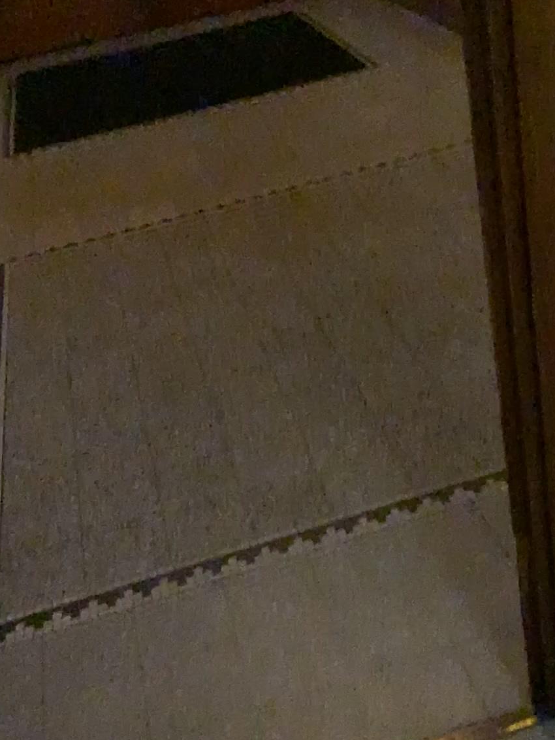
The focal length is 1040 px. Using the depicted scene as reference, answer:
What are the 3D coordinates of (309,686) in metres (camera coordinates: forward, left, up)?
(1.98, -0.06, -0.61)

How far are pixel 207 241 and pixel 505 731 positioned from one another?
266cm

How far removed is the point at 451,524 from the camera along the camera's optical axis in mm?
2310

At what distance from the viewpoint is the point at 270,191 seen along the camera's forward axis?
14.5 feet

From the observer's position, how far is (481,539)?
7.36 feet

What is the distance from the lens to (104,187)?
4.94 metres

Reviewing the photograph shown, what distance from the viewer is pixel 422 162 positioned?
433 centimetres

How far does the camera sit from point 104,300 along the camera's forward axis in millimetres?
3771

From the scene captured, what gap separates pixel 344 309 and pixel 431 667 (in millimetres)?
1576

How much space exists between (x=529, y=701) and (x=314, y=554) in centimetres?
65

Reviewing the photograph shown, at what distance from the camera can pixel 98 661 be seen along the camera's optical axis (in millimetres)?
2157

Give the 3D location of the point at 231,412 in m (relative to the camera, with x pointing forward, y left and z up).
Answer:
(2.91, 0.13, -0.12)

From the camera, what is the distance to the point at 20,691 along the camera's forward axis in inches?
83.9

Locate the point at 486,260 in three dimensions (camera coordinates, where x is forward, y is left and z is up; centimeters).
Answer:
(139, -28, 15)

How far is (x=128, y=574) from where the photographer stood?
2382mm

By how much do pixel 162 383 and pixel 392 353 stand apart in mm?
696
